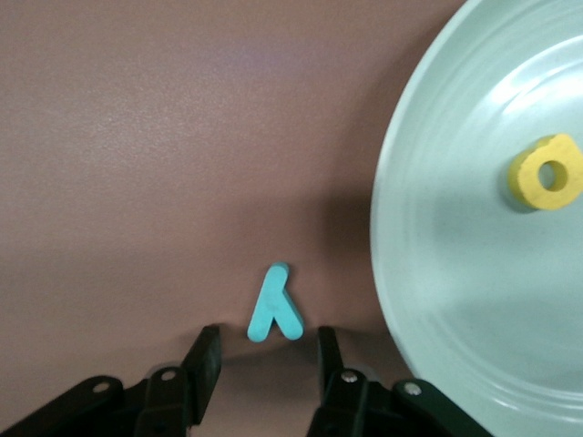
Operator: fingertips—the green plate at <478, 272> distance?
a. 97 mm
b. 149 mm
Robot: a. 97 mm
